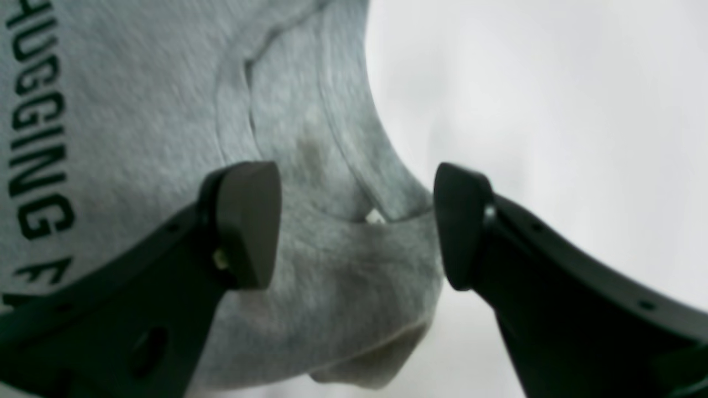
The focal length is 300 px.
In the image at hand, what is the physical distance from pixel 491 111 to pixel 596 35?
0.091m

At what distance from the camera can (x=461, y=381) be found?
180 millimetres

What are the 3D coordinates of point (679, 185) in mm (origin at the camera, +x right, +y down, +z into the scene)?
(211, -9, 194)

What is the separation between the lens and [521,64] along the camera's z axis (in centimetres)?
20.5

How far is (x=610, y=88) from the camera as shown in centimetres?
20.1

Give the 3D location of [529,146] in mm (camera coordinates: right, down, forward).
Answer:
(115, -35, 200)

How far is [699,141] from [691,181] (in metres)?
0.027

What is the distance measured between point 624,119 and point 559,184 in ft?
0.204

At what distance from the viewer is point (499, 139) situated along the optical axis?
0.201 metres

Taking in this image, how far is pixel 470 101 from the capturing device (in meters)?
0.204

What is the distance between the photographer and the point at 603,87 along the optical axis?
201mm

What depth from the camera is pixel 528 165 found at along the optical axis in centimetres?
19.9

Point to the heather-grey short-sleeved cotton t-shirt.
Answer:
(165, 110)

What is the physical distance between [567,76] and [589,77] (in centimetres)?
1.5

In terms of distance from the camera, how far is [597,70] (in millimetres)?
202
